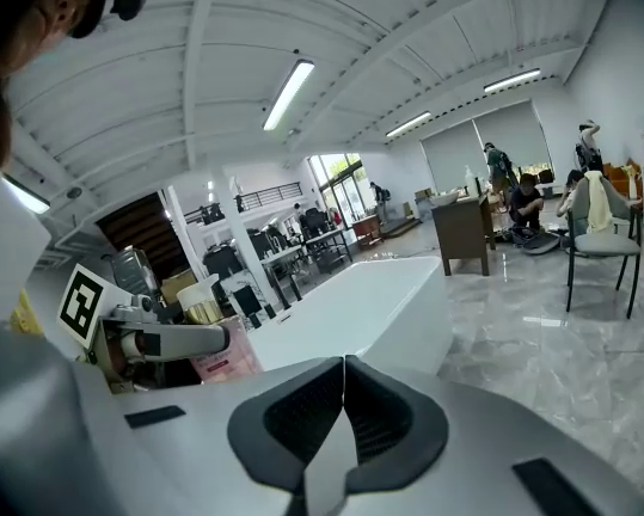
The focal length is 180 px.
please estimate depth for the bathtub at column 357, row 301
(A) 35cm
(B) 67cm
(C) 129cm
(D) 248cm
C
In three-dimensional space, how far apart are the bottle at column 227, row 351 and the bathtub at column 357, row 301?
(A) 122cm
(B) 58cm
A
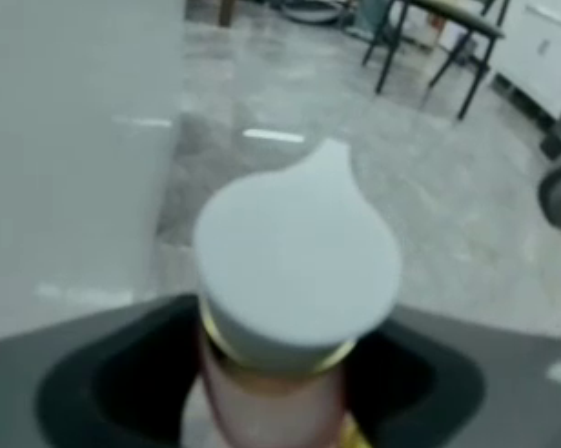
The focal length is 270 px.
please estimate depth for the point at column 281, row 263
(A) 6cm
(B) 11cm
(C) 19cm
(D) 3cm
A
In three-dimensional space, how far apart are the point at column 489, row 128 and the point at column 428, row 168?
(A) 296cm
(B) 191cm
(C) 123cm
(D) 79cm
D
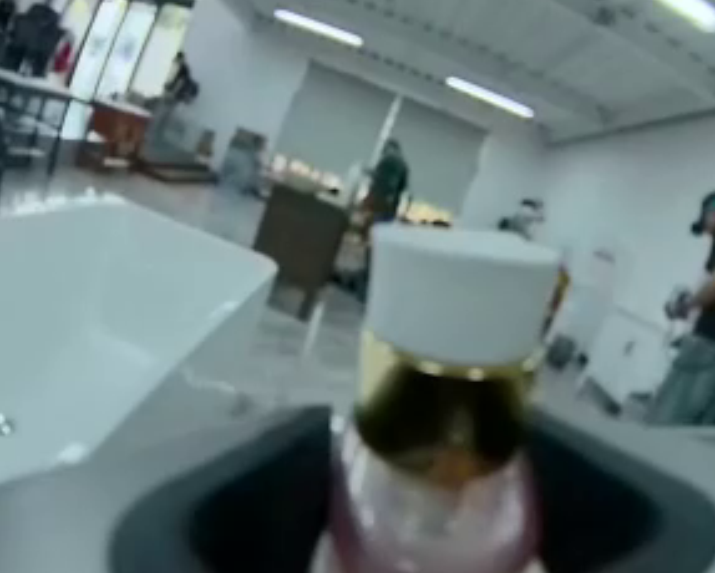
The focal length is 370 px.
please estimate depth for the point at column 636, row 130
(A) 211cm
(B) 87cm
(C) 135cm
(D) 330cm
D
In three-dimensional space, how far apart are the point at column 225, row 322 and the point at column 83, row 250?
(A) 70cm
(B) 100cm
A
